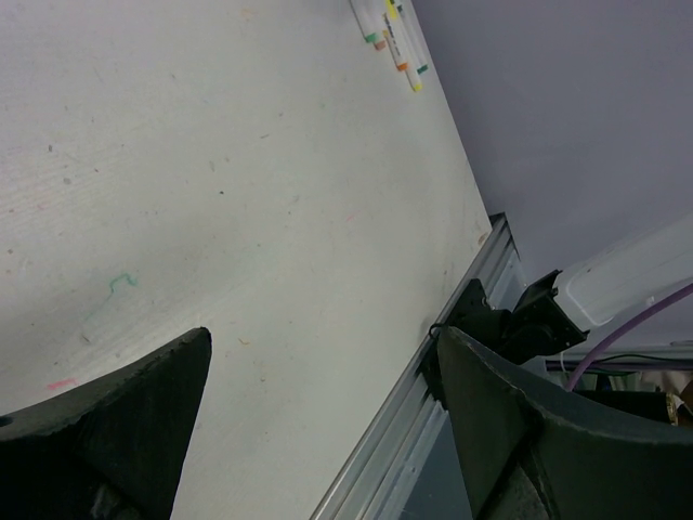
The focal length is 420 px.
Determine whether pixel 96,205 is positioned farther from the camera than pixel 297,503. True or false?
false

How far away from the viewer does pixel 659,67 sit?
Somewhere near 0.544 meters.

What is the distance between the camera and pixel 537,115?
Maybe 0.640 meters.

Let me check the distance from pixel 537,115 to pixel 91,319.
Best guess: 0.644 meters.

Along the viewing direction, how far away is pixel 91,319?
Close to 0.230 meters.

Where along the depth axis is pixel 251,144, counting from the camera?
The camera is 0.339 meters from pixel 251,144.

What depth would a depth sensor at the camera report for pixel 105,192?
Roughly 0.247 meters from the viewpoint.

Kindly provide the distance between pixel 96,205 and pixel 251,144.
I'd say 0.133 meters.

